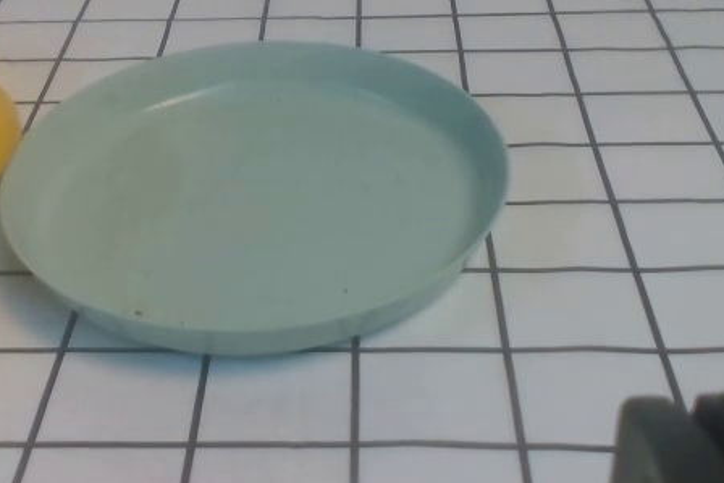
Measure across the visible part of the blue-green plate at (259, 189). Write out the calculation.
Real size ≈ 19.0 cm
Opposite edges: (1, 227), (507, 171)
Size in the image = √((507 - 1)² + (227 - 171)²) = 509 px
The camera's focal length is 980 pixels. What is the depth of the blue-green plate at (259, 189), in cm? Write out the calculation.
Distance from the camera = focal length × real size / size in the image = 980 × 19.0 / 509 = 36.6 cm
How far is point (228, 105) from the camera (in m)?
0.443
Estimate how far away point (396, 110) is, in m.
0.431
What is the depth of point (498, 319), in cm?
33.9
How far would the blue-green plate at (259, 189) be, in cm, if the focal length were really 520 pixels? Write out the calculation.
Distance from the camera = focal length × real size / size in the image = 520 × 19.0 / 509 = 19.4 cm
